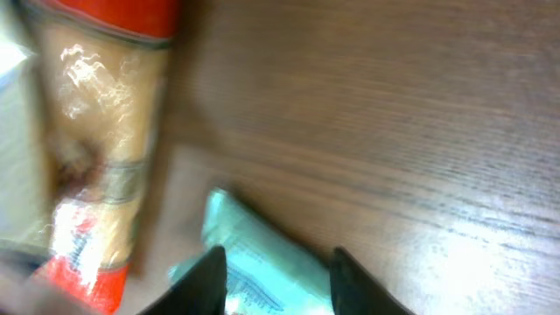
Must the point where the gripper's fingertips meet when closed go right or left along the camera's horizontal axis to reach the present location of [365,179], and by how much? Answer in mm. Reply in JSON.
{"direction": "right", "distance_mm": 49}

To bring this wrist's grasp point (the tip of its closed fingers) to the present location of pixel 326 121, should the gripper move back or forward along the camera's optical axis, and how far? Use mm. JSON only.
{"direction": "forward", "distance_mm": 55}

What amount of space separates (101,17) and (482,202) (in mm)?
202

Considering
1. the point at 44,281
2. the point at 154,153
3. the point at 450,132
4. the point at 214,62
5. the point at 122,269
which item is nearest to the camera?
the point at 450,132

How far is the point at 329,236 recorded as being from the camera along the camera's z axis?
17.9cm

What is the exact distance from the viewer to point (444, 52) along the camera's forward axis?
12.2 centimetres

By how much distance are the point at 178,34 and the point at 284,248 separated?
0.143 m

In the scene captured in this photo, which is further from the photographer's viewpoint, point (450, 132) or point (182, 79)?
point (182, 79)

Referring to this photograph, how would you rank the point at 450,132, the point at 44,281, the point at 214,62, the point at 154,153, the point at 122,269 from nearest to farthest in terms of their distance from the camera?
1. the point at 450,132
2. the point at 214,62
3. the point at 154,153
4. the point at 122,269
5. the point at 44,281

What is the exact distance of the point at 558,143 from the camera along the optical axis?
0.123 meters

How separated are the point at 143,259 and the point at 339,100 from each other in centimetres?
21.7

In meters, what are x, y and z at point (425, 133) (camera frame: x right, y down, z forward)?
(0.072, -0.011, 0.138)

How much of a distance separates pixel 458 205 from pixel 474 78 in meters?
0.065

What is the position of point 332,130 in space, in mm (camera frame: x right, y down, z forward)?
(29, -14, 151)

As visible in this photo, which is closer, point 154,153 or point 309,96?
point 309,96

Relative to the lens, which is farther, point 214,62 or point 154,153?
point 154,153

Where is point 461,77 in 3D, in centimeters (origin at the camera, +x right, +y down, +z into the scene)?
(8.1, -3.5, 12.4)

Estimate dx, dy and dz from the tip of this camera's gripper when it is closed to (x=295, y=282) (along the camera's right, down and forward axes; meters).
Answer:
(0.011, 0.041, 0.077)

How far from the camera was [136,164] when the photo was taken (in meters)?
0.178

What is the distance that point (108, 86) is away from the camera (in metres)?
0.145

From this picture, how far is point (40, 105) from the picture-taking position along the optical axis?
0.150m

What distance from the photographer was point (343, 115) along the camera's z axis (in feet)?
0.481

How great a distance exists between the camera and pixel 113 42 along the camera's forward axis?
0.133 metres

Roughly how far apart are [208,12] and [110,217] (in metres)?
0.148

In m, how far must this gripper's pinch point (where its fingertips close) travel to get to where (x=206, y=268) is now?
0.028

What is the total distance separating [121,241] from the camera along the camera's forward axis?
0.213 metres

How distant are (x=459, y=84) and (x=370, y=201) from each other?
0.074m
